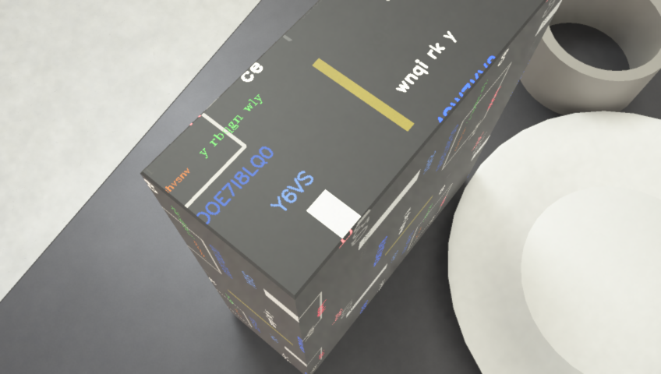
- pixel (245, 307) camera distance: 283 millimeters
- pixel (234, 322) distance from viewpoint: 366 millimeters
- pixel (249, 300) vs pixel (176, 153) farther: pixel (249, 300)
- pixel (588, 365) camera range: 355 millimeters
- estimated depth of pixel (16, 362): 355 millimeters
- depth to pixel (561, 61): 387 millimeters
